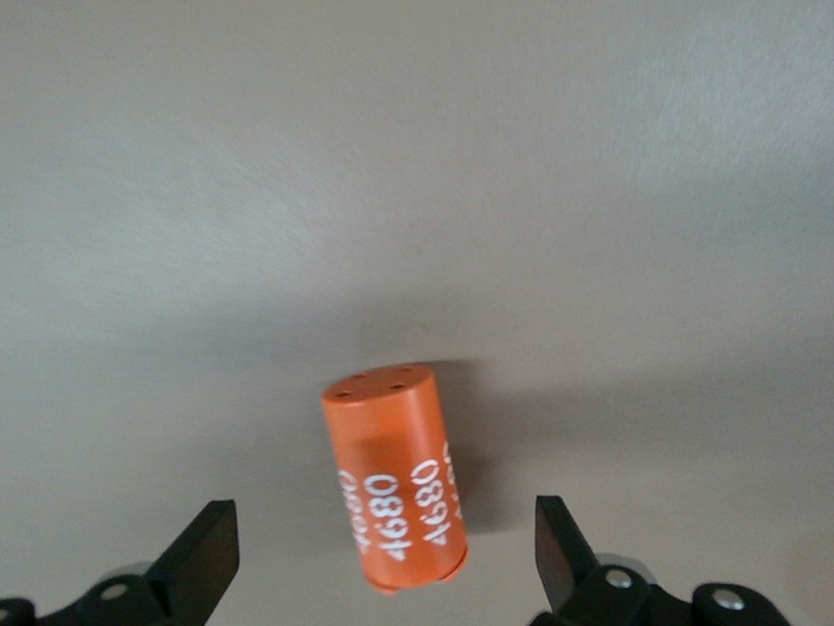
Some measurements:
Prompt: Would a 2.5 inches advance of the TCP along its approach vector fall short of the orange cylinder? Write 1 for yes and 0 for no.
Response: 0

